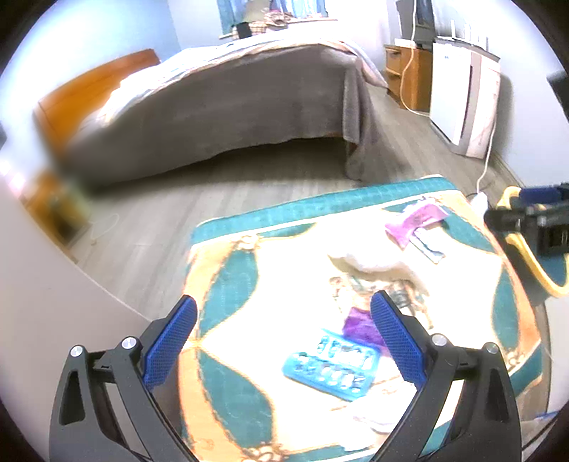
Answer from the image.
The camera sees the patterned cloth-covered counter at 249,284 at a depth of 28.7 centimetres.
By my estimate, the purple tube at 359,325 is 20.1 centimetres from the camera.
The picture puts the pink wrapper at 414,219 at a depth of 28.7 centimetres.
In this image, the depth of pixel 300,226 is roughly 33.0 centimetres.
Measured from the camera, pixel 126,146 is 84.7 centimetres away.
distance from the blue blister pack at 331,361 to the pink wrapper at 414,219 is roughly 23.1 centimetres
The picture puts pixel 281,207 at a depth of 35.7 centimetres.
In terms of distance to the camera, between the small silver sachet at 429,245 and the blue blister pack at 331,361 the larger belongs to the small silver sachet.
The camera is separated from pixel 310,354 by 20.9 centimetres.
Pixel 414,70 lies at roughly 96.9 centimetres from the camera.
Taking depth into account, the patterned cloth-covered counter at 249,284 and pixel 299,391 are 15.4 centimetres apart.
